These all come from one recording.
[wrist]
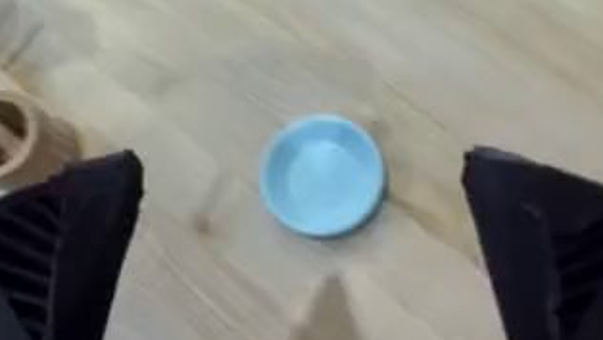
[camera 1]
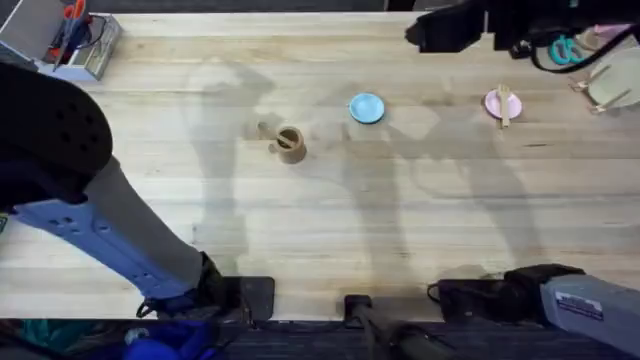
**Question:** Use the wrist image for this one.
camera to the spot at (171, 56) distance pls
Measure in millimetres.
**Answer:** Maybe 497 mm.

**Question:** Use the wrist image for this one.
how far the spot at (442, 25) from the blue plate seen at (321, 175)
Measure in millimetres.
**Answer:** I get 134 mm.

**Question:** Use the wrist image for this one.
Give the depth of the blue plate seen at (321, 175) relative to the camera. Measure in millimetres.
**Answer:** It's 454 mm away.

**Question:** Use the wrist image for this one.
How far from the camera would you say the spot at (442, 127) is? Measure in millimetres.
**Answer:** It's roughly 457 mm from the lens.

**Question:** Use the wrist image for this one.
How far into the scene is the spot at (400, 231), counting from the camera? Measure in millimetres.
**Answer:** It's 443 mm away.

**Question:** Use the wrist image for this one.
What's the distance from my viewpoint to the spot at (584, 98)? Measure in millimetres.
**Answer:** 450 mm or so.

